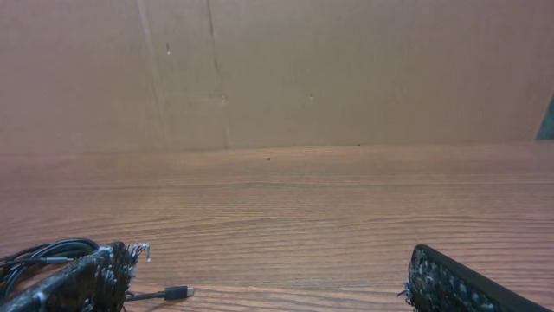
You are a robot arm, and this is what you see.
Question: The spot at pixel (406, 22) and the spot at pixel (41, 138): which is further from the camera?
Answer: the spot at pixel (41, 138)

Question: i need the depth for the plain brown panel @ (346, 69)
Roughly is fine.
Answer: about 56 cm

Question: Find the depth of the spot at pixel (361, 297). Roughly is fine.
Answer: about 28 cm

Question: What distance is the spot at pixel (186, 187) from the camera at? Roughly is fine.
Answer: about 51 cm

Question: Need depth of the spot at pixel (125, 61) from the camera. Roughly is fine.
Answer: about 59 cm

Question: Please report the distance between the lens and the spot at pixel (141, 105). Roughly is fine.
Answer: about 63 cm

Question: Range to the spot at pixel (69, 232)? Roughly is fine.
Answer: about 41 cm

